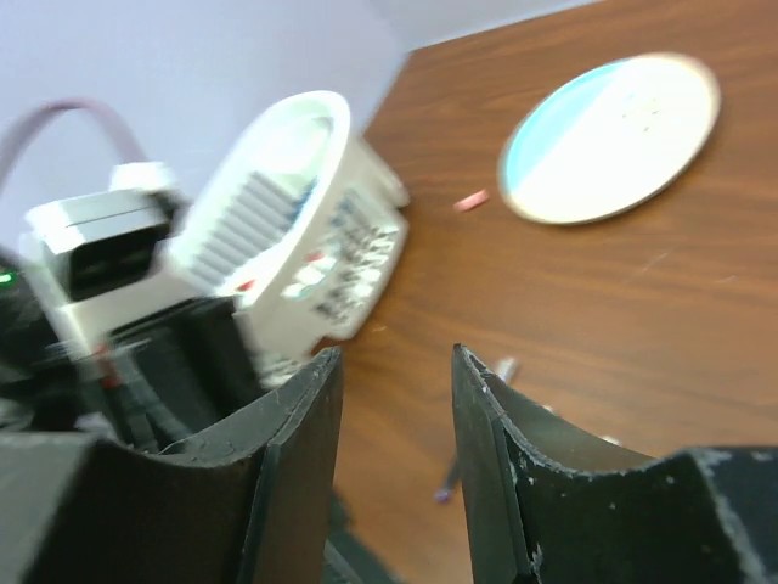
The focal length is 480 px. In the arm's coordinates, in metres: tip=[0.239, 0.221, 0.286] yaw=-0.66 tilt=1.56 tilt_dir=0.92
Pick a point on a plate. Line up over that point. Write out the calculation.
Plate: pixel (608, 140)
Going straight down, the gripper lands at: (656, 526)
Offset right in the image ≈ 0.072 m (measured parallel to the ground, though from here the point appears left of the landing spot)
Offset up in the image ≈ 0.349 m
Image right, in the arm's axes = (cos(yaw), sin(yaw)) = (cos(-0.66), sin(-0.66)) = (0.790, -0.613)
Image up, in the arm's axes = (-sin(yaw), cos(yaw)) = (0.613, 0.790)
Move = offset right × image right + offset up × image up = 0.072 × (0.790, -0.613) + 0.349 × (0.613, 0.790) = (0.271, 0.232) m
New position = tip + move = (0.239, 0.221) + (0.271, 0.232) = (0.510, 0.453) m
Length of the move = √(0.271² + 0.232²) = 0.357 m
Lined up before moving (within 0.02 m)? 0.357 ≥ 0.02, so no
